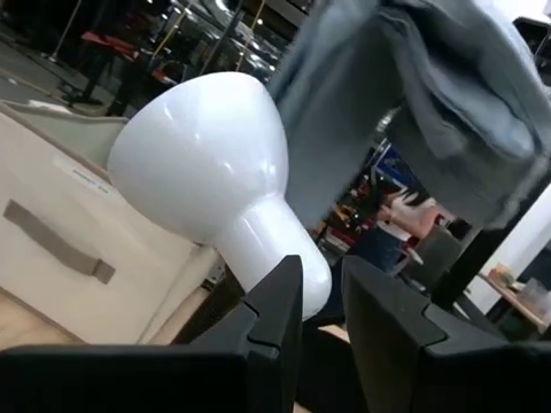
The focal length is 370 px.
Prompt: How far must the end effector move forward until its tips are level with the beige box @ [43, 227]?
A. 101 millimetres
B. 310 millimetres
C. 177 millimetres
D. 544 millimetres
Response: B

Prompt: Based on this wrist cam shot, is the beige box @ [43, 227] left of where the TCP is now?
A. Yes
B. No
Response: A

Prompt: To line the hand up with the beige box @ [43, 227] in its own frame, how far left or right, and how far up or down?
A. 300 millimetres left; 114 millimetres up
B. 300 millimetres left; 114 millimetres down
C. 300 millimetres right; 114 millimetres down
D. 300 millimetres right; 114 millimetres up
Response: B

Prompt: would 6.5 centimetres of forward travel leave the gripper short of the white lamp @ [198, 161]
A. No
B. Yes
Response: B

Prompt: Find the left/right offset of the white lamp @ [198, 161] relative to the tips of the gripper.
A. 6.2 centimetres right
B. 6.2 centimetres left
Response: B

